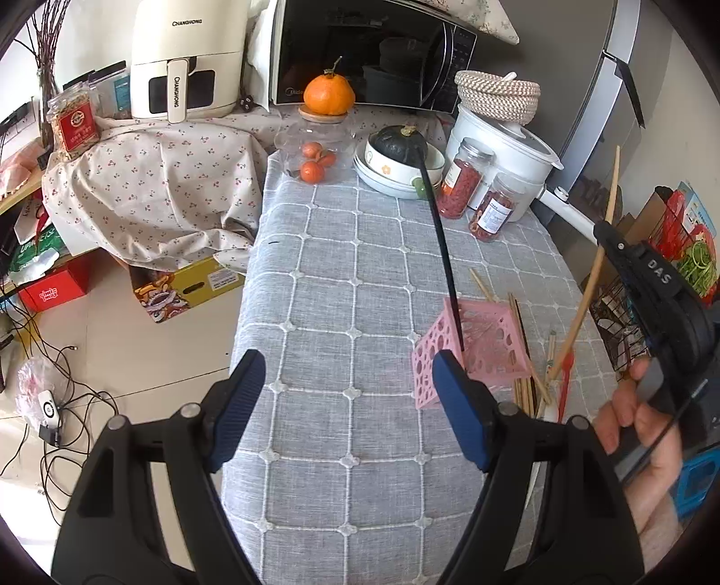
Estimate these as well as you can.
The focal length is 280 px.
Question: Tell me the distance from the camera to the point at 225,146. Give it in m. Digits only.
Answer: 0.42

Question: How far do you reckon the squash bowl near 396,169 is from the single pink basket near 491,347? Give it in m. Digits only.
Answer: 0.31

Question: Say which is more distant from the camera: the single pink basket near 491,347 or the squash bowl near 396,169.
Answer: squash bowl

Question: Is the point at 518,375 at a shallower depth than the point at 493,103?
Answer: Yes.

